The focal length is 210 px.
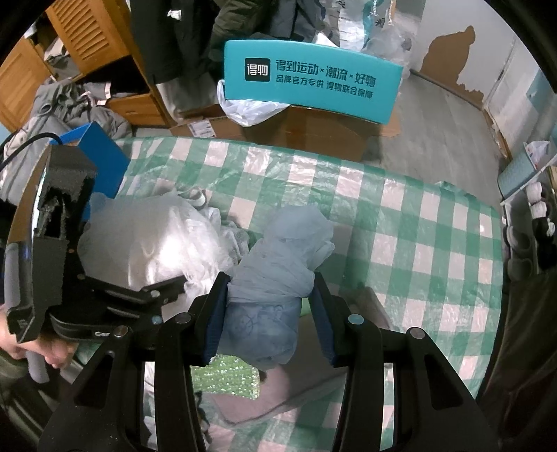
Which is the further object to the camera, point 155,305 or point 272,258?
point 155,305

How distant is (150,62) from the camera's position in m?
0.372

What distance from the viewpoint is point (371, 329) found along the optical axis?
0.067 meters

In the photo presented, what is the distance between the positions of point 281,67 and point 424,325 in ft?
1.525

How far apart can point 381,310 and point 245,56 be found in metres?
0.465

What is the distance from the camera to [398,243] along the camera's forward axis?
22.7 centimetres

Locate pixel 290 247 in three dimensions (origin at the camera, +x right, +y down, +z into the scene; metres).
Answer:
(0.011, 0.012, 0.113)

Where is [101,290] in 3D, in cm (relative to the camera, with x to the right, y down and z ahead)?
(-11.6, 4.5, 10.9)

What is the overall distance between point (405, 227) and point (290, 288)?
207 millimetres

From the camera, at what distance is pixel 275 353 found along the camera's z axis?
9.6 cm

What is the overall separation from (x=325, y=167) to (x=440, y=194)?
170 mm

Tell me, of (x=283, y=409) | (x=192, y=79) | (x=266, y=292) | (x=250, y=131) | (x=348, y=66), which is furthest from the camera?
(x=192, y=79)

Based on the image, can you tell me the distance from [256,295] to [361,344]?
55 millimetres

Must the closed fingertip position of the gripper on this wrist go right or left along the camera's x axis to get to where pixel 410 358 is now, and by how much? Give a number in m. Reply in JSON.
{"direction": "right", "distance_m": 0.047}

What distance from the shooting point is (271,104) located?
379 mm

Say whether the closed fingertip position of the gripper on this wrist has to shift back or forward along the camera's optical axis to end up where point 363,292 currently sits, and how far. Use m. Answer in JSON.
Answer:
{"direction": "forward", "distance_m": 0.090}

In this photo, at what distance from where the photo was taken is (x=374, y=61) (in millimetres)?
263

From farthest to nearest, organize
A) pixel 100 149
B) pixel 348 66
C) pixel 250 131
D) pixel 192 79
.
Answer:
pixel 192 79, pixel 250 131, pixel 348 66, pixel 100 149

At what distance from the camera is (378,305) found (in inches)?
8.30

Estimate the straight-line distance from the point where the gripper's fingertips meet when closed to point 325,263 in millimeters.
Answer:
122

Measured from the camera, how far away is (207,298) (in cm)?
8.7

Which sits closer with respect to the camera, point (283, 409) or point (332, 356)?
point (332, 356)

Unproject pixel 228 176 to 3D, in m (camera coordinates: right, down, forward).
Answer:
(-0.053, -0.063, 0.270)

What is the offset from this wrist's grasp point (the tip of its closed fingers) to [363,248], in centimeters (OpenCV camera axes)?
(10.8, -0.9, 10.4)

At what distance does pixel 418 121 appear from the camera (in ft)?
2.441

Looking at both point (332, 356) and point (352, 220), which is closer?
point (332, 356)

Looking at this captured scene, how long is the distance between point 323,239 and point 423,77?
5.170 ft
